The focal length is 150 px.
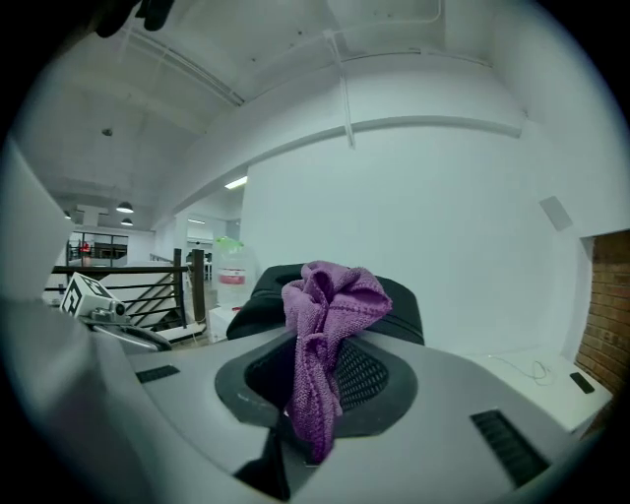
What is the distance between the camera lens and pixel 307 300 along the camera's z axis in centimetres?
10.3

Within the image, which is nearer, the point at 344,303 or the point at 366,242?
the point at 344,303

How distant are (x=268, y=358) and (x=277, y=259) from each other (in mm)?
1024

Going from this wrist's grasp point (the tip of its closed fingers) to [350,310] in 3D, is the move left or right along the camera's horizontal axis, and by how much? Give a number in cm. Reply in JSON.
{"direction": "right", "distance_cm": 2.8}

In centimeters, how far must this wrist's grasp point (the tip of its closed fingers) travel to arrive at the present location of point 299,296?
2.2

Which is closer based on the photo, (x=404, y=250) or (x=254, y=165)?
(x=404, y=250)

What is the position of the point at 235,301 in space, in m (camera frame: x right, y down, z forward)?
(-0.555, 0.320, 0.901)

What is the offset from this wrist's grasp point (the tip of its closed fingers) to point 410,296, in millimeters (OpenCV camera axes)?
(145, 11, 90)

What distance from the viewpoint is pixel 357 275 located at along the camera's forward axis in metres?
0.10

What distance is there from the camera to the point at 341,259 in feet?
2.82

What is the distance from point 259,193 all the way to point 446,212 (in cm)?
133.4

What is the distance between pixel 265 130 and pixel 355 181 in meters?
1.11

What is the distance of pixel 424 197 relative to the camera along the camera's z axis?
674 mm

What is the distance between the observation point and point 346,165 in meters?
0.86

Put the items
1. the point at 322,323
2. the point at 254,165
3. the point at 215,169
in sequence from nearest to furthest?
the point at 322,323, the point at 254,165, the point at 215,169

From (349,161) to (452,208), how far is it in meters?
0.66

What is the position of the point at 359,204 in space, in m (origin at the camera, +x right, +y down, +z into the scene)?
(0.241, -0.290, 0.825)

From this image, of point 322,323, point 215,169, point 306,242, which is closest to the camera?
point 322,323

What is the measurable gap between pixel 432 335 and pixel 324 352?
886 mm

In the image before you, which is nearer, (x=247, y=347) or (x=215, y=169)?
(x=247, y=347)

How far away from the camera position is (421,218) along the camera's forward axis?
2.237 ft

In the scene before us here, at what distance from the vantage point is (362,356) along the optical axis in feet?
0.23

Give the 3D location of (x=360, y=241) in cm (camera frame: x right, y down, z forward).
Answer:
(23.9, -7.0, 81.7)

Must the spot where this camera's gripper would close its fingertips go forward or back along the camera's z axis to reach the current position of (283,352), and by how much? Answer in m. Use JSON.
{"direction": "back", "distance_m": 0.029}

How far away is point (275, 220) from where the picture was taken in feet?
3.53

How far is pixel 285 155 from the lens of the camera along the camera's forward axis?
3.539 feet

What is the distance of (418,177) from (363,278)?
901 millimetres
